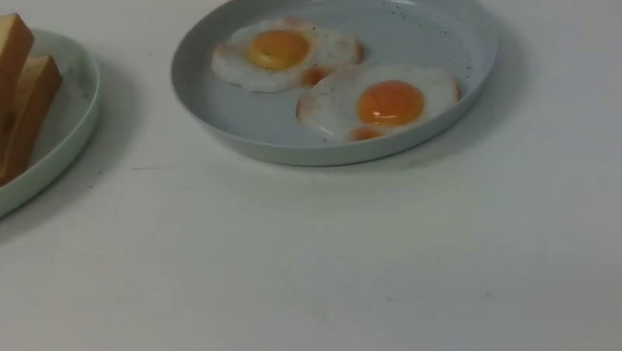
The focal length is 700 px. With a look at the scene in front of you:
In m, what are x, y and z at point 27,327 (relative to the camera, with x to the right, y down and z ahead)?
(-0.127, 0.069, 0.333)

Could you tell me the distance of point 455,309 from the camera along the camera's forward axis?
0.311m

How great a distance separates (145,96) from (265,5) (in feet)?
0.366

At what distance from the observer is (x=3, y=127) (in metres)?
0.396

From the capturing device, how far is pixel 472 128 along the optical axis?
0.405m

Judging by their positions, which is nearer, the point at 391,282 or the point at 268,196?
the point at 391,282

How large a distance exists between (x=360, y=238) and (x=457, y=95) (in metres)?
0.119

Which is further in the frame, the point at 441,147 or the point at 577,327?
the point at 441,147

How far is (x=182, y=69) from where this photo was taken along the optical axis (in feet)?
1.485

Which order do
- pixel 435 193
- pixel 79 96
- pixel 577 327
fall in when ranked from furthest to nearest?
pixel 79 96 > pixel 435 193 > pixel 577 327

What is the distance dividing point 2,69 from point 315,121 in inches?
6.68

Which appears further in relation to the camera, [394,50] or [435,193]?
[394,50]

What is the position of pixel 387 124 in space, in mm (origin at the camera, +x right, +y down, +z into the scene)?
(43, -29, 401)

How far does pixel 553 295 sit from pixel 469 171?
92 millimetres

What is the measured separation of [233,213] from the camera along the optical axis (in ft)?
1.230

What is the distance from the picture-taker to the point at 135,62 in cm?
49.6

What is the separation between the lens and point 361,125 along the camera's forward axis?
404 millimetres

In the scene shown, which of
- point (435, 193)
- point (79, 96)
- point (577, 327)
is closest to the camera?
point (577, 327)

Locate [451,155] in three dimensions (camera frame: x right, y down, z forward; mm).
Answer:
(78, -11, 389)

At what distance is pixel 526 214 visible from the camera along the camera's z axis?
34.9cm

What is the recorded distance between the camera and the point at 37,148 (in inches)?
16.70

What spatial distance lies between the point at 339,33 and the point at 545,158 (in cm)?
17.2

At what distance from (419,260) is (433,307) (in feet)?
0.097
